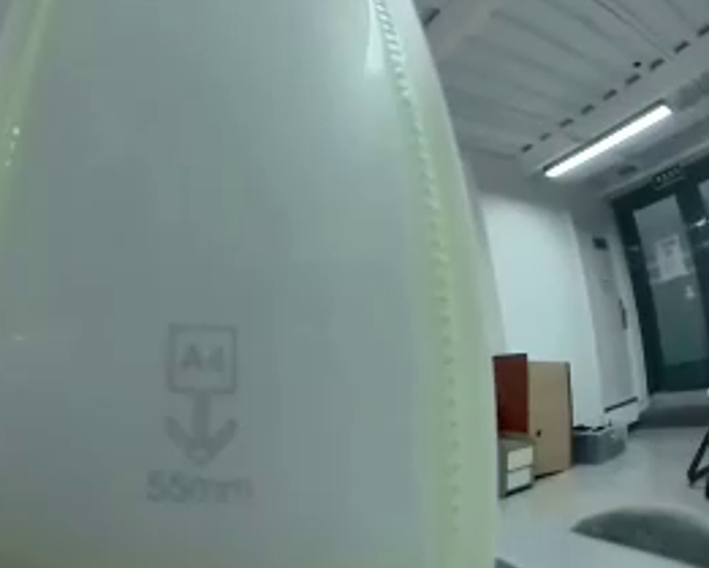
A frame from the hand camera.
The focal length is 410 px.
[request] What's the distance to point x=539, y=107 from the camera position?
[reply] 339.7cm.
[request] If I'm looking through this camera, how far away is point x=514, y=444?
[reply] 299.3cm.
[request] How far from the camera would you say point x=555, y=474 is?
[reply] 321.0cm.
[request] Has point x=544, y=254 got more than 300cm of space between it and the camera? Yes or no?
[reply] Yes.
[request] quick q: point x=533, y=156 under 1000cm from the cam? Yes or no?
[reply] Yes.
